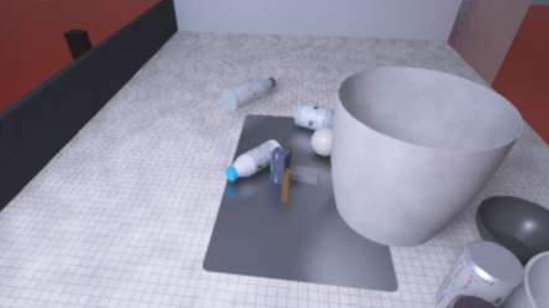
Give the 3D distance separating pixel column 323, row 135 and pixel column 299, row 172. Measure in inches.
4.1 inches
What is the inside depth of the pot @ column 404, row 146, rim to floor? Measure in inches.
8.9 inches
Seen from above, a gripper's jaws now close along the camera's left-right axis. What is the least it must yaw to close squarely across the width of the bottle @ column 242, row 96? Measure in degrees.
44 deg
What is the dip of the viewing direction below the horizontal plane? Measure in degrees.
38 deg
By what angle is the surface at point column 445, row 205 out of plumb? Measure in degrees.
6 deg
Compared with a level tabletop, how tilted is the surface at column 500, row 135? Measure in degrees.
88 deg
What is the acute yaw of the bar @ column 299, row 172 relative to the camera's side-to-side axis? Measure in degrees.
16 deg
